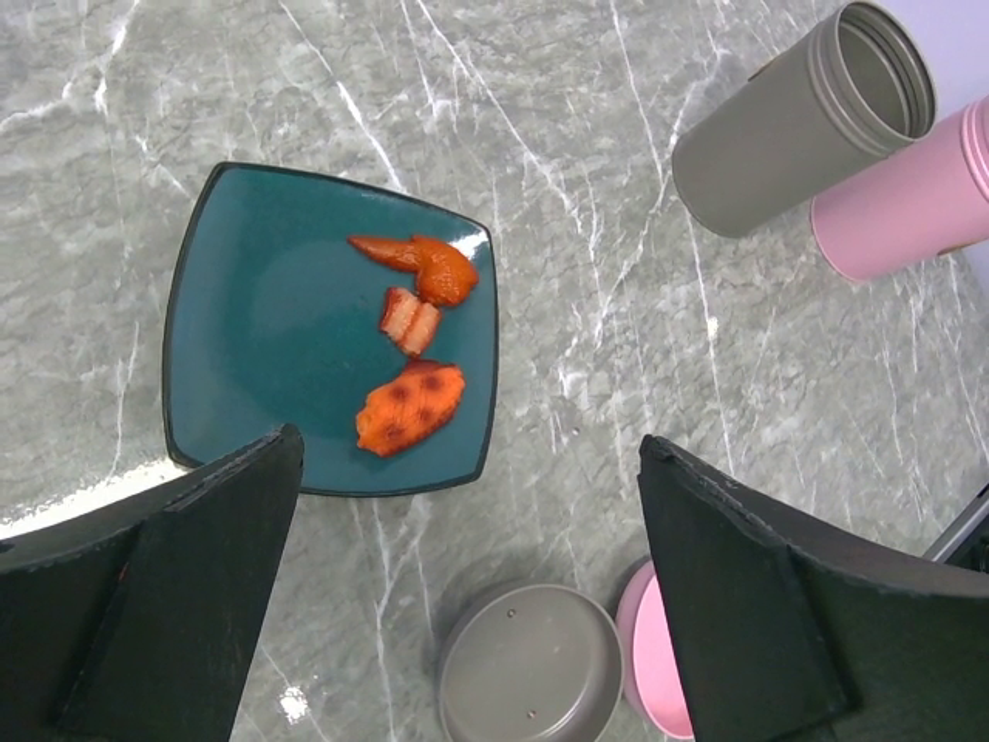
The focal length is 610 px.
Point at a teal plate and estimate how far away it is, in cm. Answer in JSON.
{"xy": [272, 339], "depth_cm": 33.6}
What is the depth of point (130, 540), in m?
0.082
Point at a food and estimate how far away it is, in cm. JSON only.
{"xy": [413, 405], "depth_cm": 34.4}
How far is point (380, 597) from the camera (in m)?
0.343
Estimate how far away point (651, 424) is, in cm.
45.0
